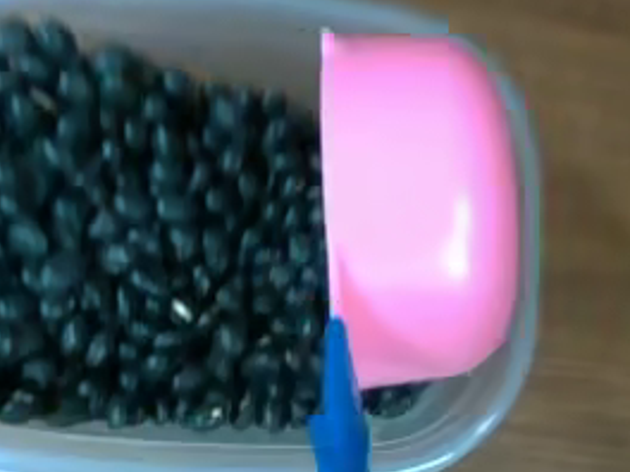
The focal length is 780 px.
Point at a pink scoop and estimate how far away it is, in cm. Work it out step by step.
Pixel: (423, 241)
Opposite edges: (324, 212), (515, 201)
Apparent span = √((515 - 324)² + (212 - 201)²) = 191 px
Real span ≈ 3.2 cm
Distance from the camera = focal length · real span / apparent span = 780 · 3.2 / 191 = 13.1 cm
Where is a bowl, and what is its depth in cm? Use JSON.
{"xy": [220, 25], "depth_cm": 19.1}
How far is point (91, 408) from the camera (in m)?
0.195
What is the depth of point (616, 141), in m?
0.274
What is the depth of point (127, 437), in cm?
19.5
